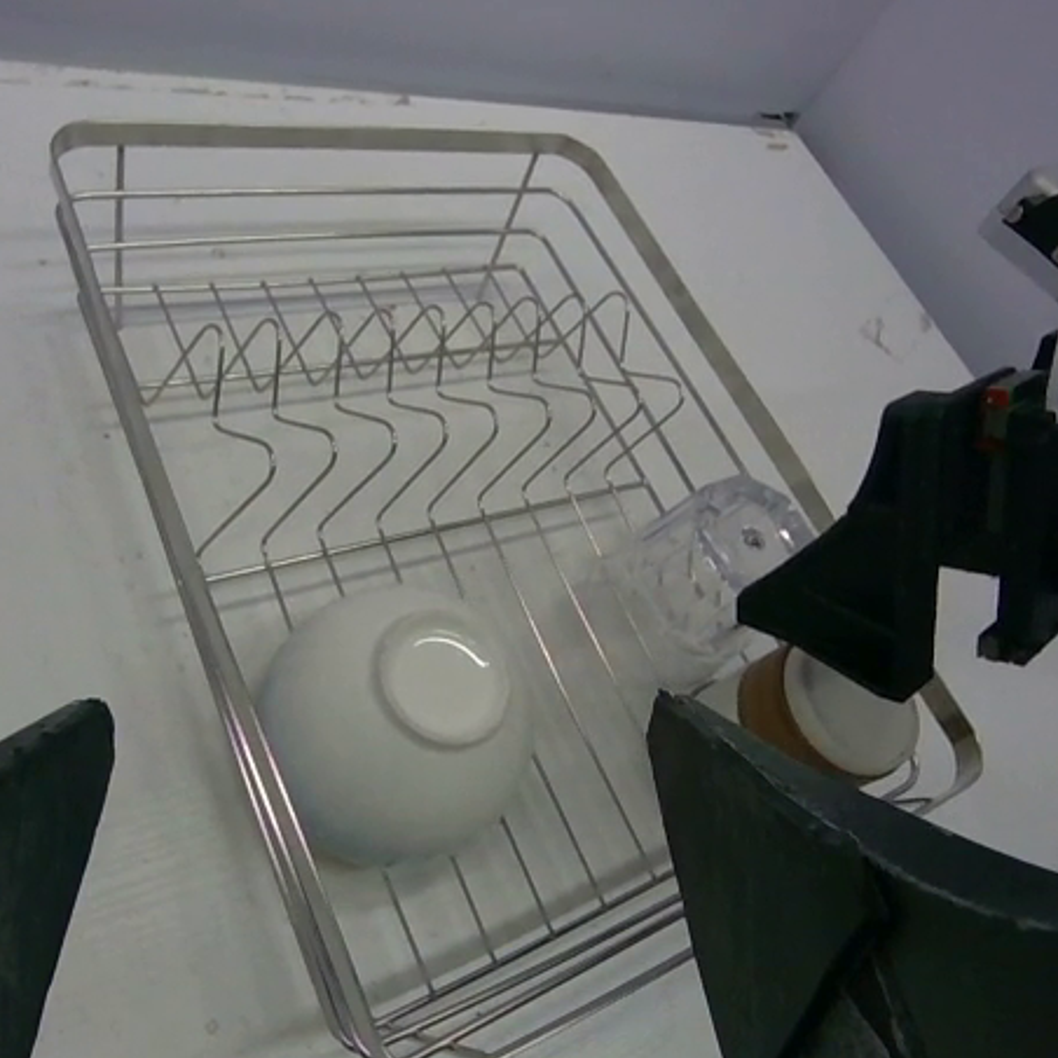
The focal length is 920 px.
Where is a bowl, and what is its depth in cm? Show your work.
Position in the image: (382, 724)
Endpoints: (348, 598), (450, 852)
Span in the image = √((450 − 348)² + (852 − 598)²) = 274 px
True span ≈ 10.6 cm
Depth = focal length × true span ÷ span in the image = 920 × 10.6 ÷ 274 = 35.6 cm
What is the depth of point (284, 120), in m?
0.616
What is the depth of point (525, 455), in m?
0.544
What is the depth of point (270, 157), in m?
0.590
